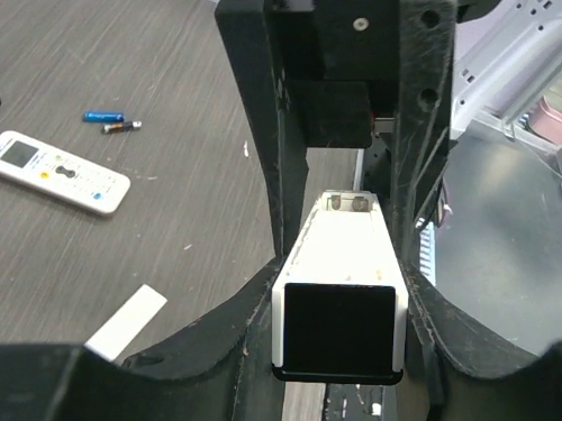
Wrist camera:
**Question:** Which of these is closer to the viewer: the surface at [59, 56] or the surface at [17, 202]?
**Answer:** The surface at [17, 202]

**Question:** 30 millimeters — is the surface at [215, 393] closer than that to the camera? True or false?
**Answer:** False

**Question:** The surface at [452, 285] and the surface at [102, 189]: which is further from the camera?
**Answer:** The surface at [452, 285]

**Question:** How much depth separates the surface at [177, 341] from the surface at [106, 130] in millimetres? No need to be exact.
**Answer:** 505 millimeters

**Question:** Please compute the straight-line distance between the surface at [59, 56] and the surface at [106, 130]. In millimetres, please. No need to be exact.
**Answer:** 131 millimeters

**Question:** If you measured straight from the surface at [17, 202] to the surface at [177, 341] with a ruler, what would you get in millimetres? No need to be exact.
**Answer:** 490 millimeters

